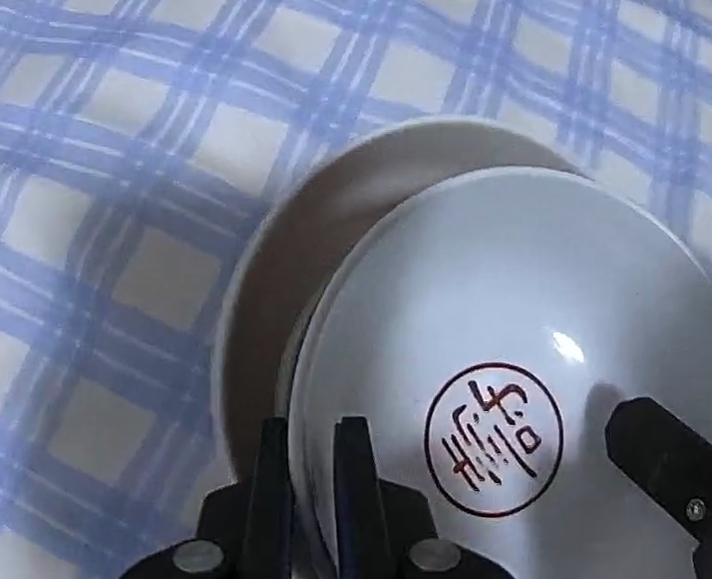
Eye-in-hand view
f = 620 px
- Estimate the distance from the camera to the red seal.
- About 161mm.
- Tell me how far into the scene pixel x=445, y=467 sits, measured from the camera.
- I'd estimate 153mm.
